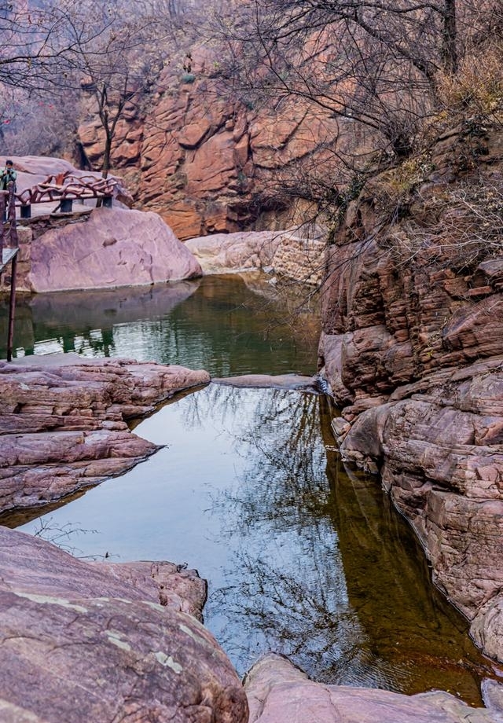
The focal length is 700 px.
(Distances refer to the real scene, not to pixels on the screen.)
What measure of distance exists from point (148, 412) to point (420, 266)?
5552 mm

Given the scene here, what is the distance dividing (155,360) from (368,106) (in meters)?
7.16

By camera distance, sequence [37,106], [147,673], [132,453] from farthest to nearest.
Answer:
[37,106]
[132,453]
[147,673]

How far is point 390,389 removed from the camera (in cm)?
912

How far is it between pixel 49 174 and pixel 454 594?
28047 mm

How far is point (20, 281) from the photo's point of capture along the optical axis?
959 inches

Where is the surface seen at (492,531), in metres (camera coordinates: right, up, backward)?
(1.93, -1.36, -5.64)

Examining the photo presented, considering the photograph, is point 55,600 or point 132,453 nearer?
point 55,600

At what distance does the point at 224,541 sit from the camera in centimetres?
723

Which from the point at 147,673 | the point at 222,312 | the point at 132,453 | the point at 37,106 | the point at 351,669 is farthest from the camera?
the point at 37,106

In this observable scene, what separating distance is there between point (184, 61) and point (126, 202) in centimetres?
952

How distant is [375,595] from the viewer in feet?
20.0

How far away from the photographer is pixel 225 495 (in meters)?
8.39

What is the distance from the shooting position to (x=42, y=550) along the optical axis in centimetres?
313

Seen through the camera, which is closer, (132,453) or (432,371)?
(432,371)

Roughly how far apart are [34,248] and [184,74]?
14.5m

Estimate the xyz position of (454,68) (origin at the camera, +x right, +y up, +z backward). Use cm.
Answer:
(288, 416, -1001)

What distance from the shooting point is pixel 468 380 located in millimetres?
6785

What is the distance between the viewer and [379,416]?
8.31 meters

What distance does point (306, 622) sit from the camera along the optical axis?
18.6 ft

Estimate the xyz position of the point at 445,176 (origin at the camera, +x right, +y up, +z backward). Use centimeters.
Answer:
(232, 222, -845)

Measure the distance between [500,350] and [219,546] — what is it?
337cm

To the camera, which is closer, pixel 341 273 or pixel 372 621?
pixel 372 621
